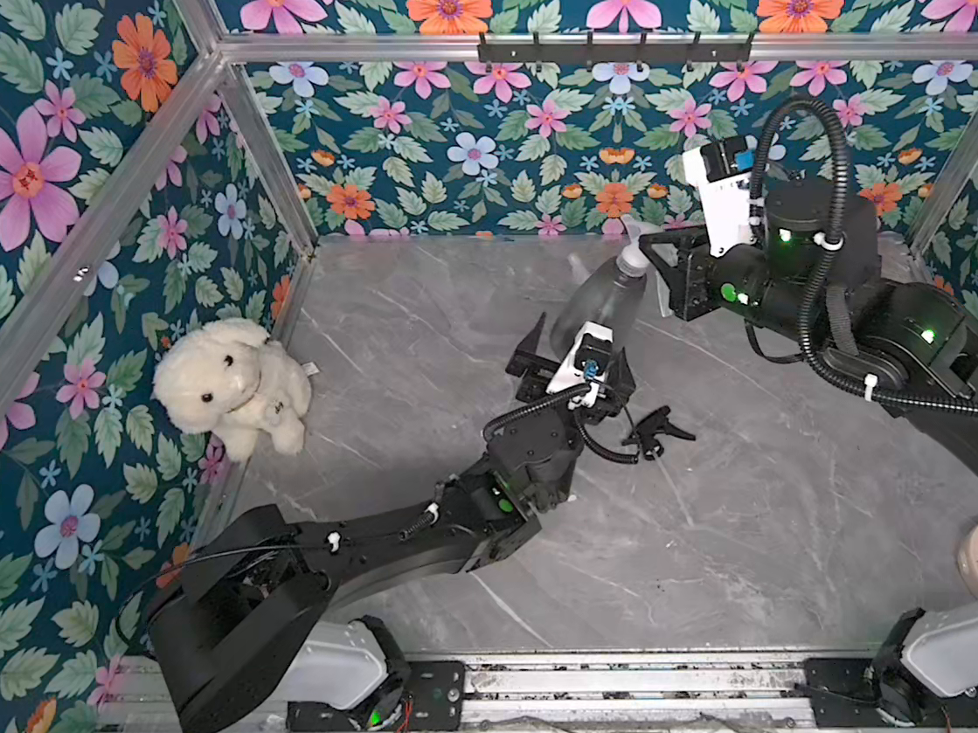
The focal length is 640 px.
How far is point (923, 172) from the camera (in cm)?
114.9
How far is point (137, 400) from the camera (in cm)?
83.4
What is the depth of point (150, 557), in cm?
84.0
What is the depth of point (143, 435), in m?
0.832
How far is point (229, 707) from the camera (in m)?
0.428
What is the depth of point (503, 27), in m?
0.946
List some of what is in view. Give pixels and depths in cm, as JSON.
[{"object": "black hook rail", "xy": [697, 52], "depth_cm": 93.6}, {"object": "white plush teddy bear", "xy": [227, 378], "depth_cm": 83.5}, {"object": "aluminium base rail", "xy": [606, 696], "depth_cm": 76.4}]
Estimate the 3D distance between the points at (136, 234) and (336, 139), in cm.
36.6
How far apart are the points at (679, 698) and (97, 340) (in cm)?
81.0
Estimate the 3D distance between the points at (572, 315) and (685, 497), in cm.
36.1
